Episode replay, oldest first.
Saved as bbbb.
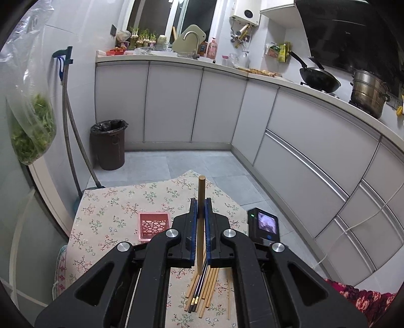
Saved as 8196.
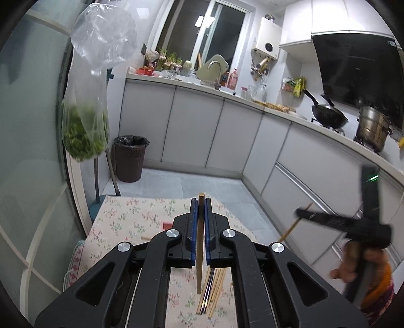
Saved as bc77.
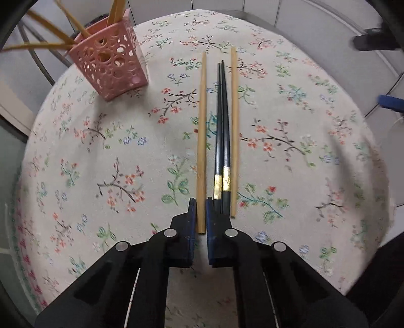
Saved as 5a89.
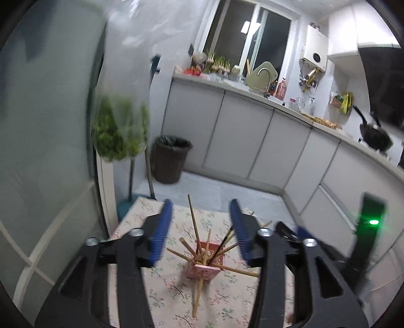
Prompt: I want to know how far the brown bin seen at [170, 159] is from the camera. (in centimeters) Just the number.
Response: 102

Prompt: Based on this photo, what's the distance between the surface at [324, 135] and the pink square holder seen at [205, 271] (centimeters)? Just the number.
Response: 120

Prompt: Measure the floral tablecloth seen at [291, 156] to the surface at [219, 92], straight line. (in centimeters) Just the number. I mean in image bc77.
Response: 10

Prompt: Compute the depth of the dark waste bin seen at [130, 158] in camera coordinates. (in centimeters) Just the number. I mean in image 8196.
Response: 100

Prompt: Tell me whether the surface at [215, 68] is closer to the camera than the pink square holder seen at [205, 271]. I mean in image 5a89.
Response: no

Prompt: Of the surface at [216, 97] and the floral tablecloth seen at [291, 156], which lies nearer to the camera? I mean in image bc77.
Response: floral tablecloth seen at [291, 156]

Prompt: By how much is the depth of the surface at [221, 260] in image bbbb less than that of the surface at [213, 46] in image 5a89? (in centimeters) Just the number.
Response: 136

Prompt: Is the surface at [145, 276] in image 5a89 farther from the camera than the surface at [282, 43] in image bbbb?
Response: no

